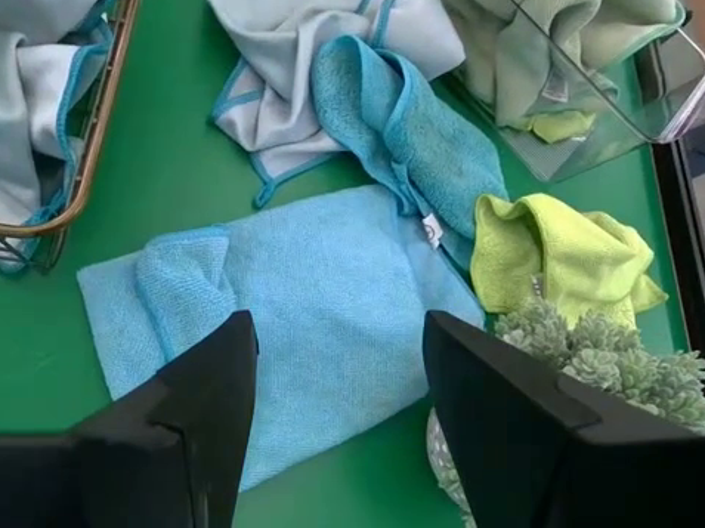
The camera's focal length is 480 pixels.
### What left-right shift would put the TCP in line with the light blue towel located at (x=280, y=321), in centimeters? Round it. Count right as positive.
-2

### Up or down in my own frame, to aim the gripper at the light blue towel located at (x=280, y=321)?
down

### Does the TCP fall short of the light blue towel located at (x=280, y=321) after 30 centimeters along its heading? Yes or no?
No

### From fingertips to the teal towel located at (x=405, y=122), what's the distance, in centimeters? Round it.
27

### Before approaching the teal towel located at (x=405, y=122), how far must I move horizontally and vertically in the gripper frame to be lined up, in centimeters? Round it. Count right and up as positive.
[7, 3]

